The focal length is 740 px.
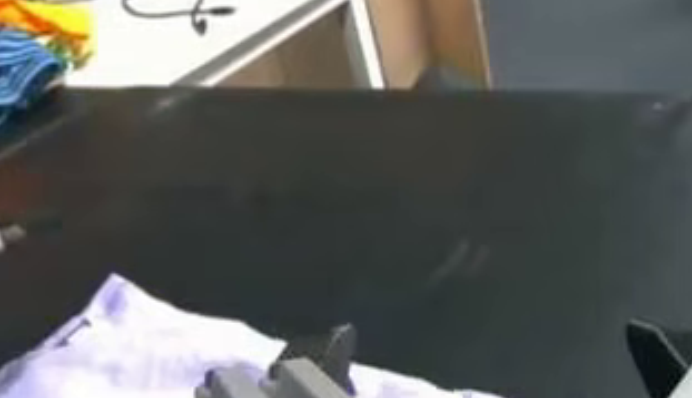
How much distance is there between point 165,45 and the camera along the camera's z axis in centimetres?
109.4

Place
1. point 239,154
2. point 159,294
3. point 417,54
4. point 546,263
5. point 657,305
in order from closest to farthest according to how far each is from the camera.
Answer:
point 657,305
point 546,263
point 159,294
point 239,154
point 417,54

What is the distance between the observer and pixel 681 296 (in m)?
0.38

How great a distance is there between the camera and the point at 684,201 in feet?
1.48

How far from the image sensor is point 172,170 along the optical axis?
27.69 inches

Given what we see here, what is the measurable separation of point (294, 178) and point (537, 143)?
202mm

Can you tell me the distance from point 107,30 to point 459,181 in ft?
2.91

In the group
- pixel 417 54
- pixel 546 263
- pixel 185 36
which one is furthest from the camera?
pixel 417 54

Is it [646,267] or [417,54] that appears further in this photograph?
[417,54]

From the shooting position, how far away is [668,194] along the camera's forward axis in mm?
461

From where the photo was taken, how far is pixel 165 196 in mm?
657

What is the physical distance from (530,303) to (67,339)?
11.32 inches

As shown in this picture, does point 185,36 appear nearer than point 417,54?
Yes

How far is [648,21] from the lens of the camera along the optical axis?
109.56 inches

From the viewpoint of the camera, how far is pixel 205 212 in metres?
0.61

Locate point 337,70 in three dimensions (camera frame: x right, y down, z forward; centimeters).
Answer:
(-2.1, -41.9, 239.6)

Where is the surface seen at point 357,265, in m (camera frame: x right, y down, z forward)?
(0.009, 0.044, 0.495)

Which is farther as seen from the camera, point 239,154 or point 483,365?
point 239,154

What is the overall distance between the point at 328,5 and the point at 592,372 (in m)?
1.02

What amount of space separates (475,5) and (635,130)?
172.5cm

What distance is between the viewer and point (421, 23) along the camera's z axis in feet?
8.31

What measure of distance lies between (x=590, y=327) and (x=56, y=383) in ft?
0.99

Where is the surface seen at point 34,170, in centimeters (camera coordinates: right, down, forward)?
(-30.9, -3.0, 79.2)
